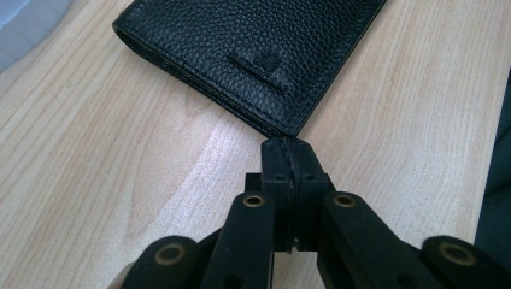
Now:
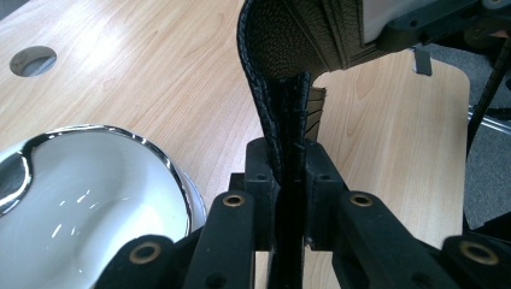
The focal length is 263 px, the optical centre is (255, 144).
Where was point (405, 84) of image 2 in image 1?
out of view
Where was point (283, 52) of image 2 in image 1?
moved
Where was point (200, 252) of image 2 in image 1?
on the gripper
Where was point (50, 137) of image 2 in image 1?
out of view
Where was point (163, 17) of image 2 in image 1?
out of view
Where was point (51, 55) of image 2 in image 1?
out of view
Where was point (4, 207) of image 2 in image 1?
out of view
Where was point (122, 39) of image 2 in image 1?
out of view
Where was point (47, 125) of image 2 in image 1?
out of view
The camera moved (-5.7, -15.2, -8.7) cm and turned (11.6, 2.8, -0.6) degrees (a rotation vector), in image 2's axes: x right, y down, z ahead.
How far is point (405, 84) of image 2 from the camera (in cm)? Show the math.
In image 1: out of view, so can't triangulate
Depth ≈ 33.9 cm
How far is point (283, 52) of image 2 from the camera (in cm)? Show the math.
In image 1: it moved, so can't triangulate
Depth ≈ 9.1 cm
